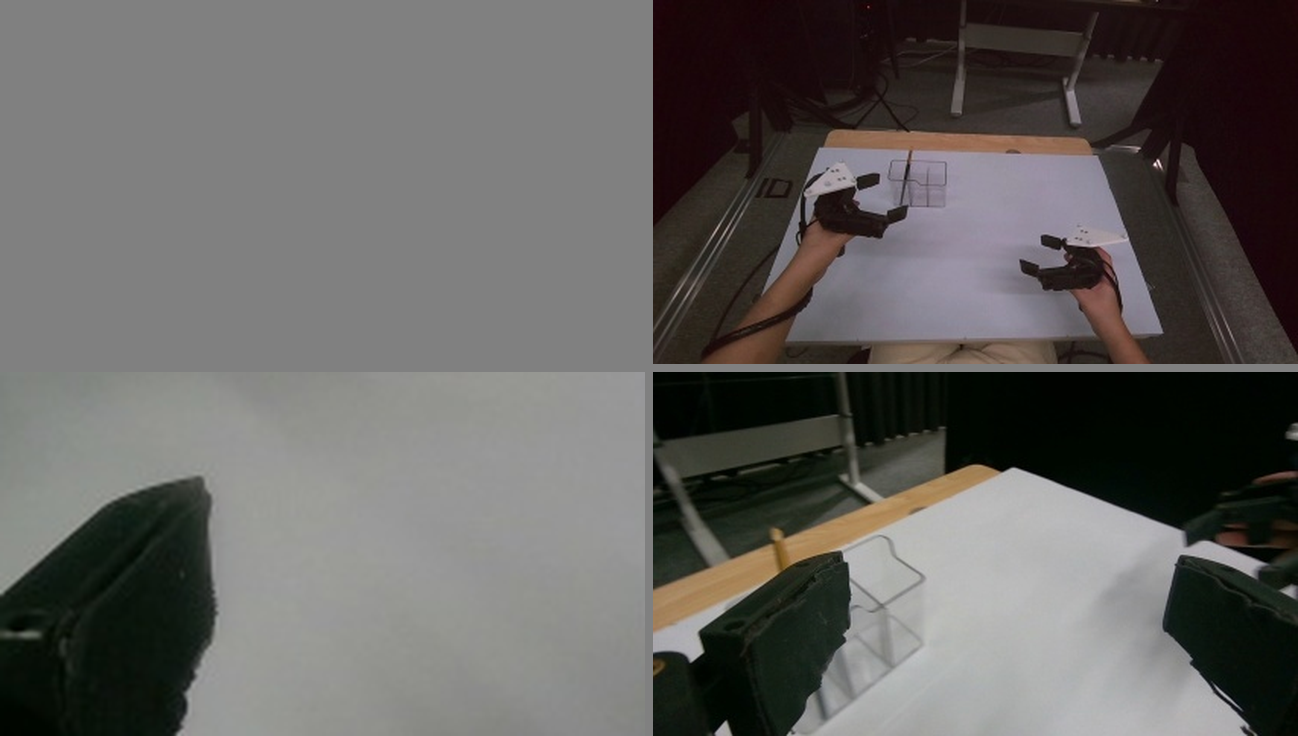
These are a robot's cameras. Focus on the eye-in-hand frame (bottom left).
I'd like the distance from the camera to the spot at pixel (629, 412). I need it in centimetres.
About 26.8 centimetres from the camera.
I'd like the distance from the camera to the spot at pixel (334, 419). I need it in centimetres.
About 31.0 centimetres from the camera.
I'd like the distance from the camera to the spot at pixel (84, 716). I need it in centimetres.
About 7.2 centimetres from the camera.
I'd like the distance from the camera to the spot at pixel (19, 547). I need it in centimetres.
About 31.2 centimetres from the camera.
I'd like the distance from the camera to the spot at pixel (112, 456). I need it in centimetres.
About 33.3 centimetres from the camera.
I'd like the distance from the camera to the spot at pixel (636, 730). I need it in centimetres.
About 19.7 centimetres from the camera.
